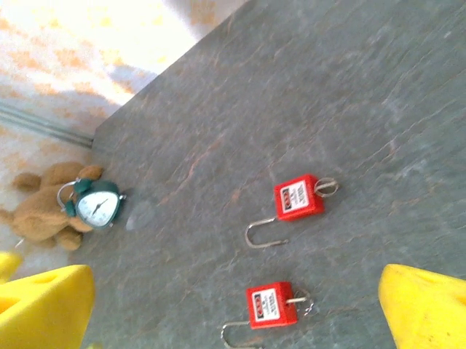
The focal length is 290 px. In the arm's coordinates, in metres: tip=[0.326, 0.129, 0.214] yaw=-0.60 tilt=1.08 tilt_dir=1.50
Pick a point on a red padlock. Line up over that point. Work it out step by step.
Red padlock: pixel (271, 302)
Where the gripper would land: (405, 287)
Offset right in the image ≈ -0.117 m
Offset up in the image ≈ -0.011 m
Image right, in the arm's axes = (cos(yaw), sin(yaw)) = (cos(-0.60), sin(-0.60)) = (0.825, -0.565)
Image up, in the arm's axes = (-sin(yaw), cos(yaw)) = (0.565, 0.825)
Move = offset right × image right + offset up × image up = -0.117 × (0.825, -0.565) + (-0.011) × (0.565, 0.825) = (-0.103, 0.057) m
Target = tip + move = (0.326, 0.129) + (-0.103, 0.057) = (0.223, 0.186) m
Length of the move = √((-0.103)² + 0.057²) = 0.118 m
Lined up to begin with (within 0.02 m)? 0.118 ≥ 0.02, so no
